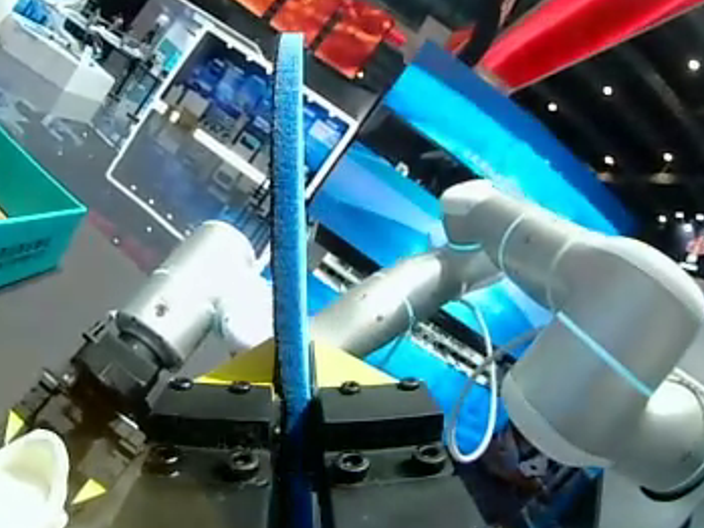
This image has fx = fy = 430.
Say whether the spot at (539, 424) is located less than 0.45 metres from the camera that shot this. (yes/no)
Yes.
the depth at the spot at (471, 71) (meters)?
About 2.17 metres from the camera.
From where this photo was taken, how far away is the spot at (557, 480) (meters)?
Approximately 2.62 metres.
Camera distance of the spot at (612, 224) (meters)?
2.45 metres, roughly.
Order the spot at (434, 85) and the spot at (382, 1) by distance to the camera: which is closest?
It's the spot at (434, 85).
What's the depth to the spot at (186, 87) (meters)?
Roughly 5.10 metres.
